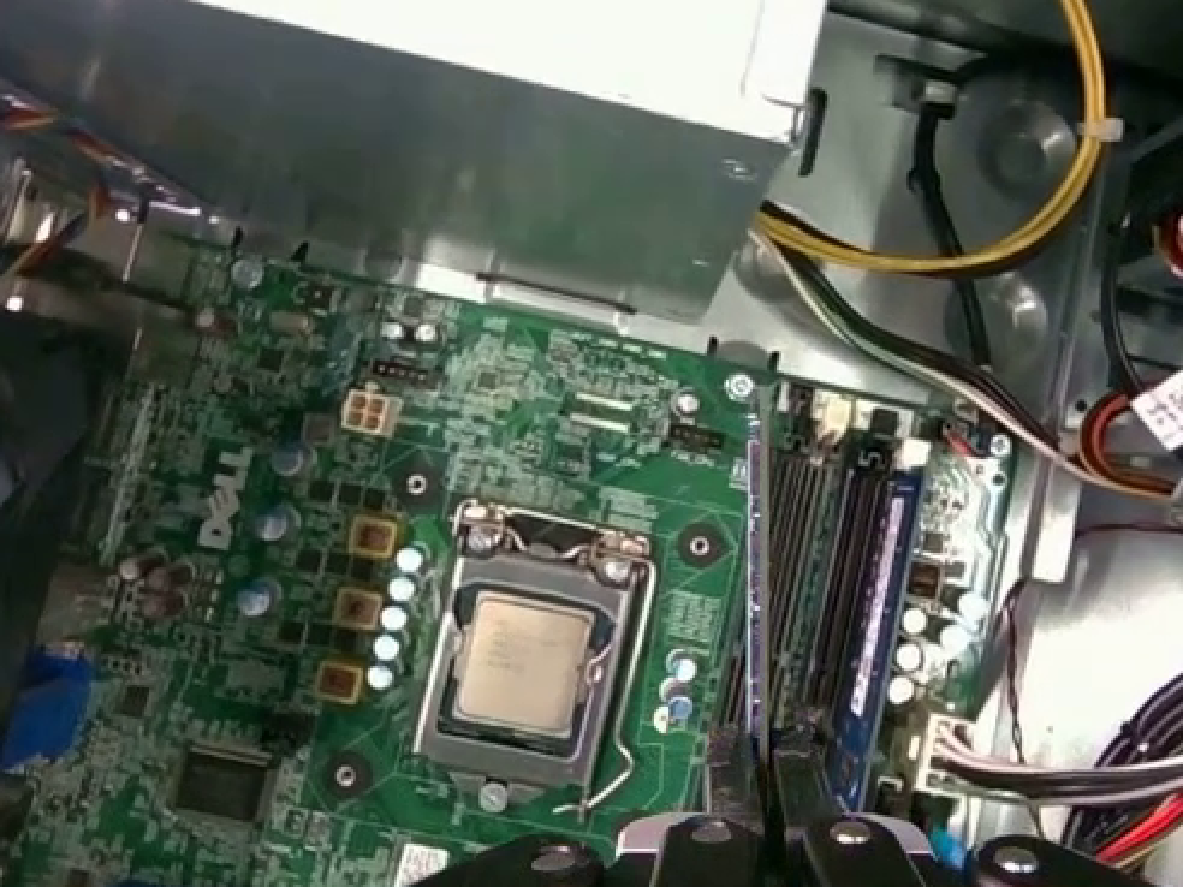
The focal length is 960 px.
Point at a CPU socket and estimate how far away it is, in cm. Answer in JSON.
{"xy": [544, 621], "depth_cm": 23.9}
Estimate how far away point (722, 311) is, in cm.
26.7
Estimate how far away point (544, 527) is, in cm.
24.6
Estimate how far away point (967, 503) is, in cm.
25.7
